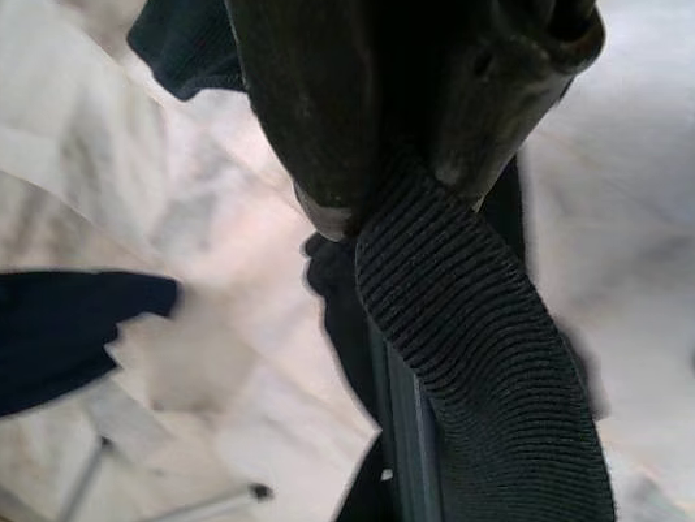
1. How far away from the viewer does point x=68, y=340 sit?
roughly 0.808 m
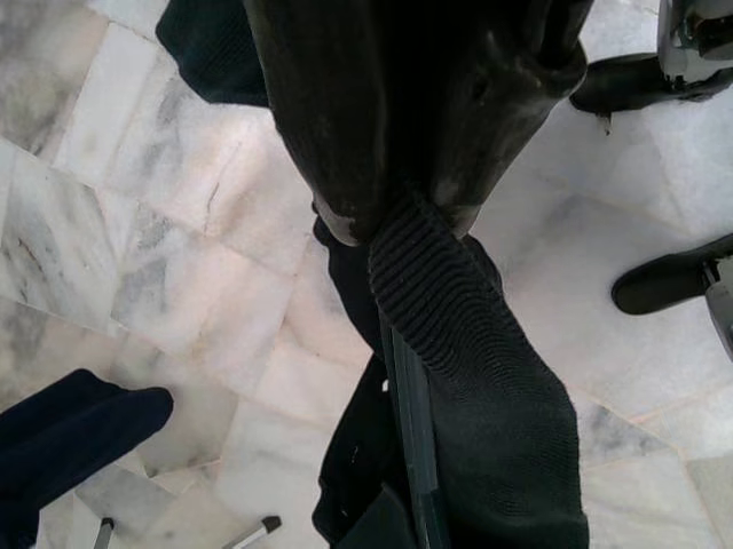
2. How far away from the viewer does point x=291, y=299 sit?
roughly 0.841 m
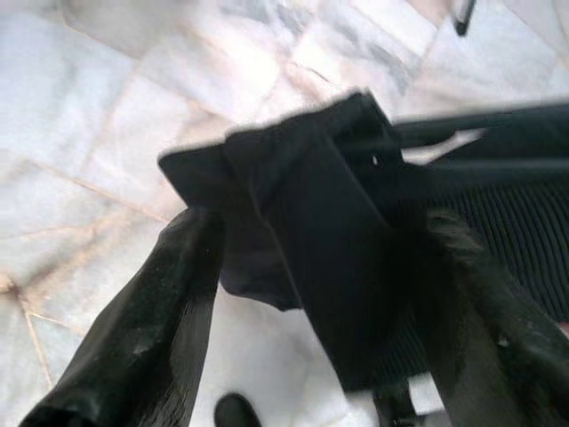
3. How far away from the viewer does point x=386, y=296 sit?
roughly 0.097 m
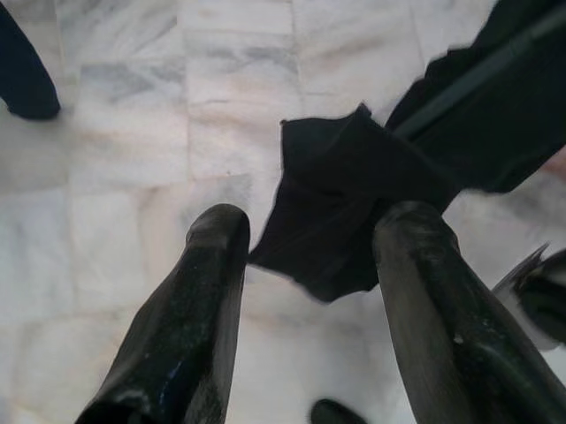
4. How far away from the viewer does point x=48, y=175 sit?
roughly 0.820 m
